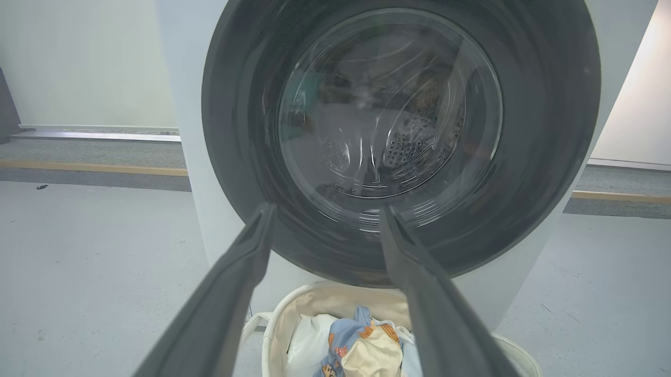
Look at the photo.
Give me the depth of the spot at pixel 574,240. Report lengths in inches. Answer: ~38.2 in
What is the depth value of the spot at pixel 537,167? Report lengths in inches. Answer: ~13.1 in
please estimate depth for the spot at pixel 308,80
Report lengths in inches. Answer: ~13.8 in
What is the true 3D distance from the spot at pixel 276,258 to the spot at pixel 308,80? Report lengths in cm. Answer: ~31.5 cm
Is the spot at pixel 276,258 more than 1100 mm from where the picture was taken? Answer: No
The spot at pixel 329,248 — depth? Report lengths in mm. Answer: ~422 mm
